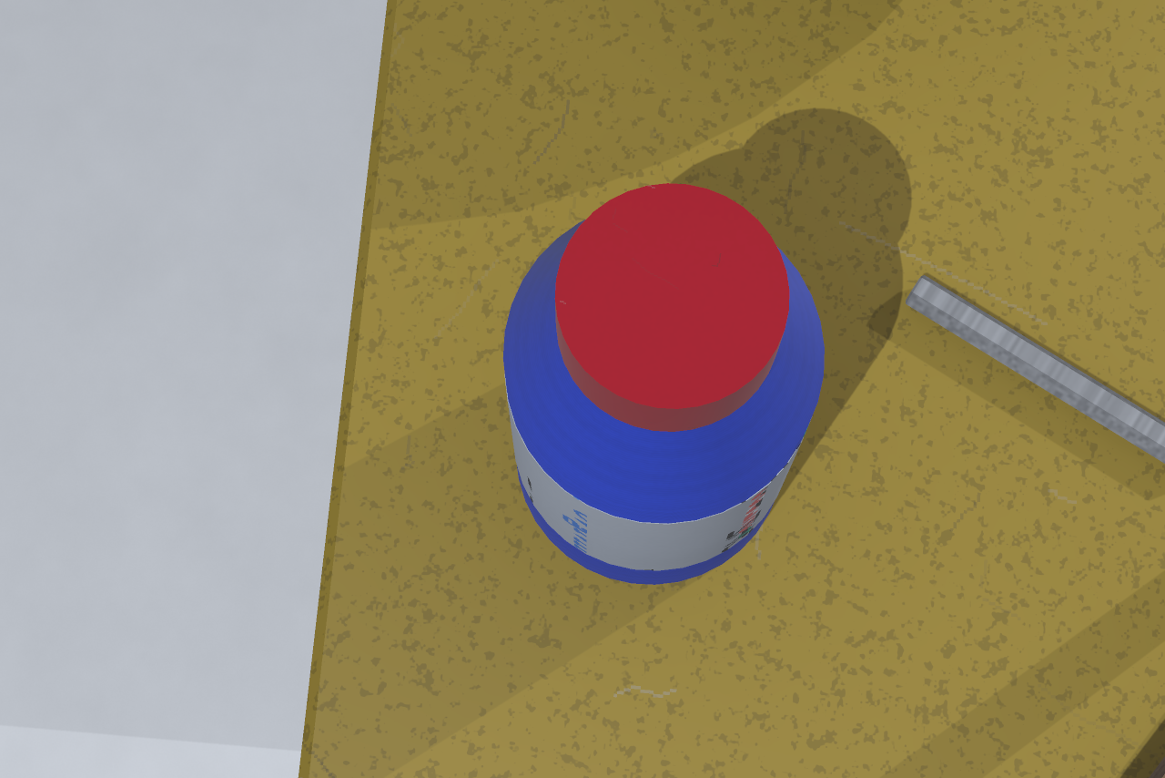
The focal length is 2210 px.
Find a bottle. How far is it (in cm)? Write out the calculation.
Location: (660, 383)
Endpoints: (508, 317), (799, 446)
Size in pixels = sqrt((799 - 508)**2 + (446 - 317)**2) = 318 px
Actual size ~ 4.4 cm
Distance from the camera = focal length * actual size / size in pixels = 2210 * 4.4 / 318 = 30.6 cm
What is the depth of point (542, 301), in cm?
30.2
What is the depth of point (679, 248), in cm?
28.4
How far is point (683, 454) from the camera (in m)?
0.296
